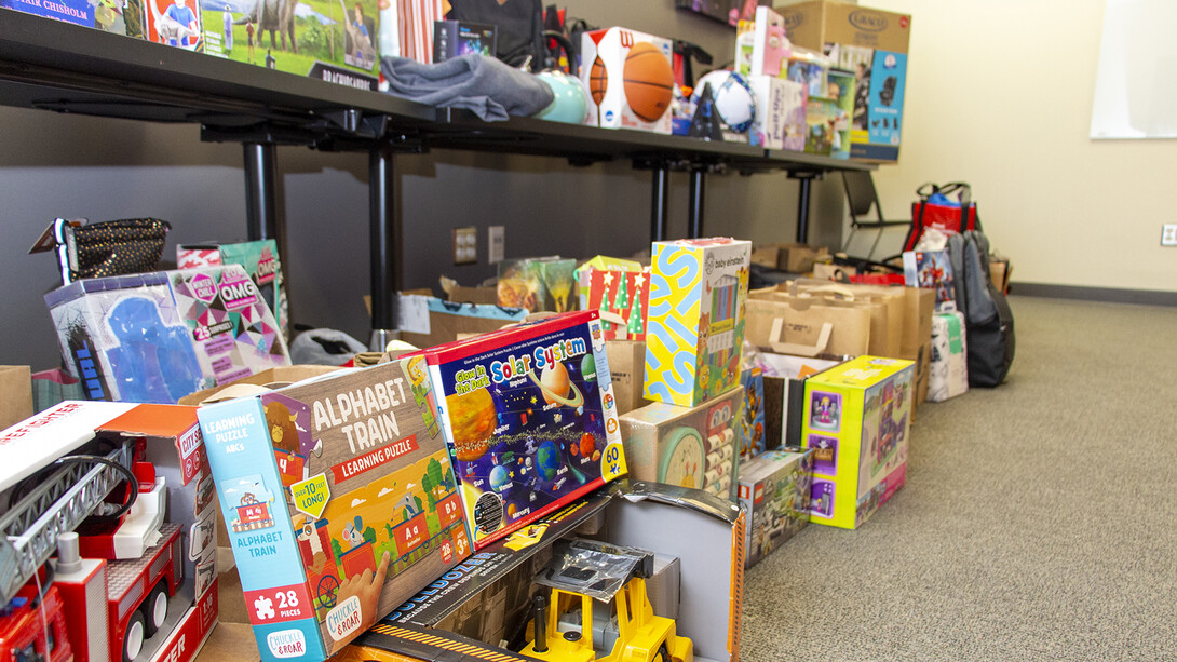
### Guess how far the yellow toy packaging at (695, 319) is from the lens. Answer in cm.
roughly 147.5 centimeters

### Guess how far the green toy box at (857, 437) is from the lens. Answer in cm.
roughly 191.4 centimeters

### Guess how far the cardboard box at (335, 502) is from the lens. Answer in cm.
roughly 102.8 centimeters

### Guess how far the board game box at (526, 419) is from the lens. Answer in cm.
roughly 125.9 centimeters

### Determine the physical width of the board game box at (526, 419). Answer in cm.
roughly 27.9 centimeters

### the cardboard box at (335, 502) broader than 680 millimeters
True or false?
false

